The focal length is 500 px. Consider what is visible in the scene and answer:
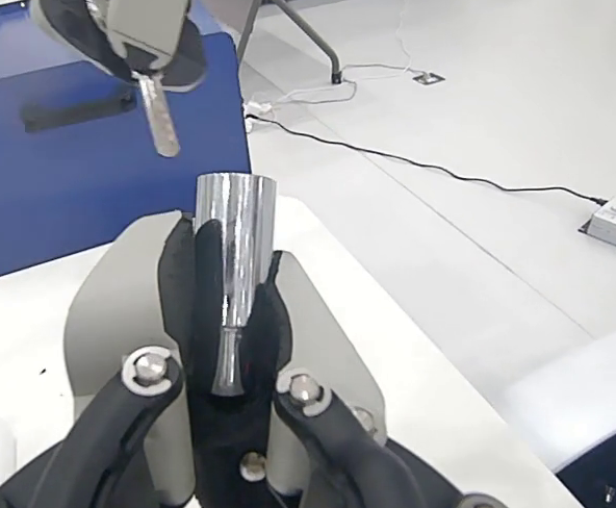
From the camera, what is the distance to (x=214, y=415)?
104 millimetres

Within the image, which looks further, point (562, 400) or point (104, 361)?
point (562, 400)

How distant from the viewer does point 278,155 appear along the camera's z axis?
2.139 m

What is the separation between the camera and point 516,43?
2.972m

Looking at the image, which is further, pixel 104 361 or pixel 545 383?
pixel 545 383

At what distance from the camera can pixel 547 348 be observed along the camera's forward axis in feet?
4.099

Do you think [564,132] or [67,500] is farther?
[564,132]

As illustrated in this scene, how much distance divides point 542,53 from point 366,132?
126.2 cm

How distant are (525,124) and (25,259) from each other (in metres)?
2.077

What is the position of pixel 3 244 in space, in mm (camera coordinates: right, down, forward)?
(-428, -15, 647)

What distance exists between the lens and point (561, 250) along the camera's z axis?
5.033 ft

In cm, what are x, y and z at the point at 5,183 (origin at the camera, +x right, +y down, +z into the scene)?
(-39.4, -9.3, 60.2)

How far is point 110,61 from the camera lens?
148 millimetres

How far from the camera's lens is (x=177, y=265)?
0.347ft

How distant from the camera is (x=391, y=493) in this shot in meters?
0.073

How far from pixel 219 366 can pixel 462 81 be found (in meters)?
2.749

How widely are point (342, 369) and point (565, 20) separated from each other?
12.375 feet

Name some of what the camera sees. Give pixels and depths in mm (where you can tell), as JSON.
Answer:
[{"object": "lock", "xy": [233, 208], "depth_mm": 116}, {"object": "key", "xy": [158, 119]}]
